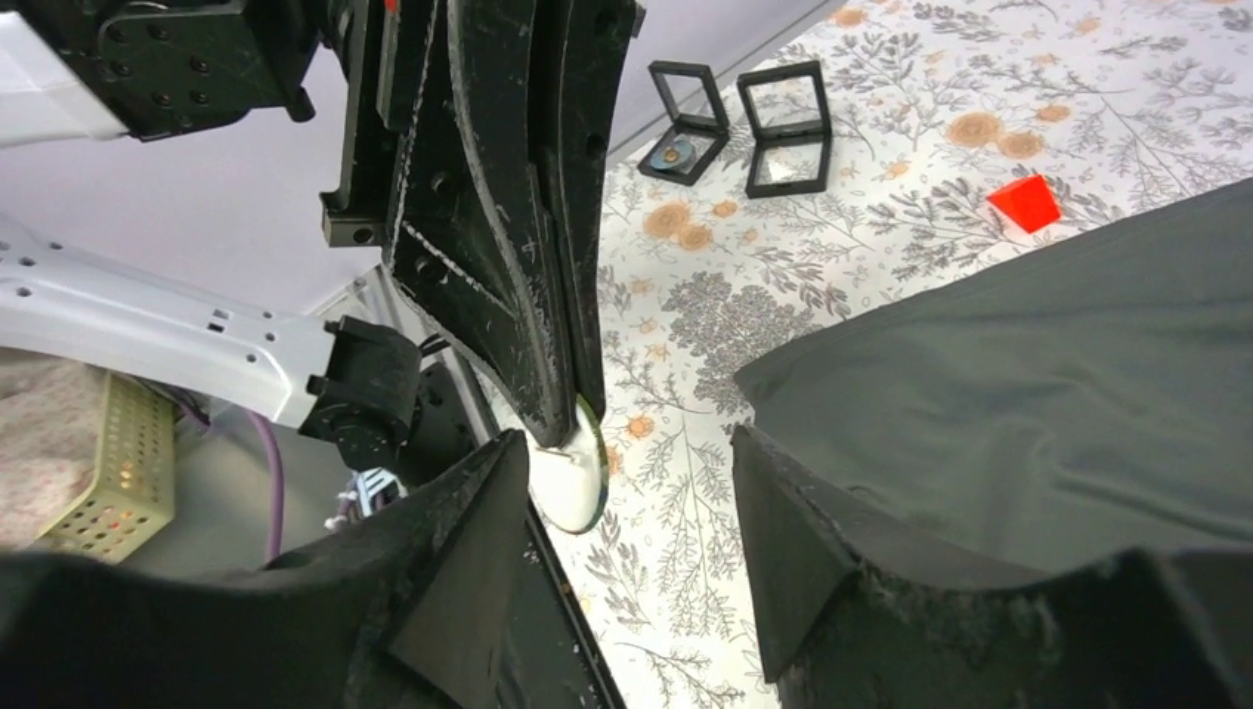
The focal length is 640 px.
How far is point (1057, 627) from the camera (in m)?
0.039
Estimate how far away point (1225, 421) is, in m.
0.339
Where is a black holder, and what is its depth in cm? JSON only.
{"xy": [811, 132], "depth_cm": 57.2}
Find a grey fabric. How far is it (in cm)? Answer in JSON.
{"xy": [1024, 406], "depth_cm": 37.6}
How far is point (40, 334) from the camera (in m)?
0.344
